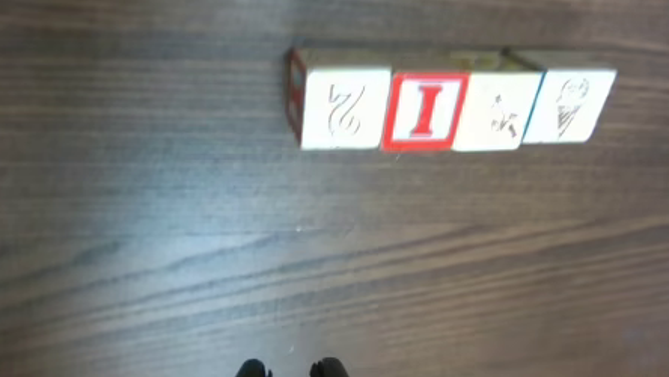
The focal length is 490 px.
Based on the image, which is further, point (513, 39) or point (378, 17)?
point (513, 39)

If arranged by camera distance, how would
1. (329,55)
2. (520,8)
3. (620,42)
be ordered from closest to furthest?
(329,55) → (520,8) → (620,42)

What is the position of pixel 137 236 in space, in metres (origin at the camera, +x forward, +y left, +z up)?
(0.213, 0.089, -0.021)

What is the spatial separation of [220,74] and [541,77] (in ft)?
0.394

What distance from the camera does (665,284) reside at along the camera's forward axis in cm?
32.8

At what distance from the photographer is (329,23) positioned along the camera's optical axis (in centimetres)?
18.9

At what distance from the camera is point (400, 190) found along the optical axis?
0.238 metres

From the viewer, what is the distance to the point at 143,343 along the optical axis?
0.245 m

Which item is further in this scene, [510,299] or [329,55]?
[510,299]

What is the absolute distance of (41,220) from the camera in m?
0.197

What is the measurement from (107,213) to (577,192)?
233 mm

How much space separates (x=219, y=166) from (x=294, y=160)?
0.108 ft

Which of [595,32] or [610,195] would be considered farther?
[610,195]

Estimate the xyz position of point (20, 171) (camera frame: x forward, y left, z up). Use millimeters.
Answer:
(184, 126, 7)

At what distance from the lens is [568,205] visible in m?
0.272

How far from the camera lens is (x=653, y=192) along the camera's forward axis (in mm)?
282

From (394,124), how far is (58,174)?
13.5cm

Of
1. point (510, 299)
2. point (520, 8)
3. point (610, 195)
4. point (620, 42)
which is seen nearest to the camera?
point (520, 8)

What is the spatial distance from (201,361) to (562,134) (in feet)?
0.690

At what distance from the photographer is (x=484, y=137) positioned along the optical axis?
197mm

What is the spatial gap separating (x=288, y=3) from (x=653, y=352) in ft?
1.171

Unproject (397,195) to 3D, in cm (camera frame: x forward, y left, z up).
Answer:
(23.9, -2.9, -0.3)

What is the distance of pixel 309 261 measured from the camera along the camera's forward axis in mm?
246
